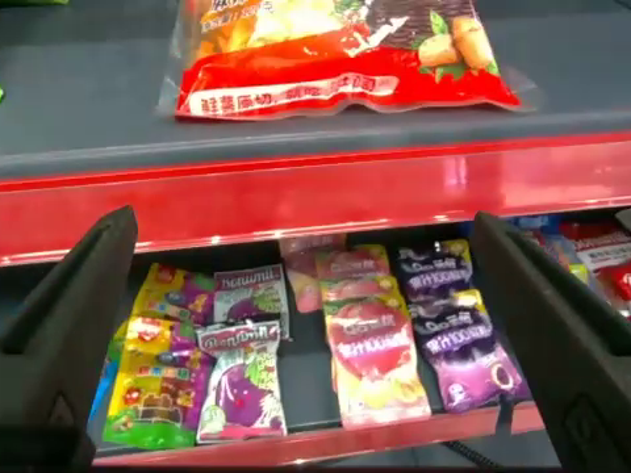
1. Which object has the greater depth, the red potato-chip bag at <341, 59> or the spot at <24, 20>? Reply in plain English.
Probably the spot at <24, 20>.
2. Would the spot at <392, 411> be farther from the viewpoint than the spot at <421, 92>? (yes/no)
yes
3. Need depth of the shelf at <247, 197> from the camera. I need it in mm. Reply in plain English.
Depth: 204 millimetres.
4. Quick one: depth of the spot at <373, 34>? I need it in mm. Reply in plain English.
The camera is 213 millimetres from the spot at <373, 34>.
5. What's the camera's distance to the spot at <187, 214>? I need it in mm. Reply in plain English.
Close to 201 millimetres.
